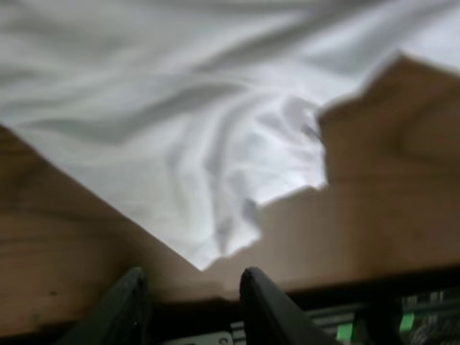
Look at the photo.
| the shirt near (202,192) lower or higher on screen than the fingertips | higher |
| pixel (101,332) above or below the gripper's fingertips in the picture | below |
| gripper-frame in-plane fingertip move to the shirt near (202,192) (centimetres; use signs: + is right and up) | 0.7, -4.9 |
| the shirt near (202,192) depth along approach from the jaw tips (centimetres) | 14.2 |
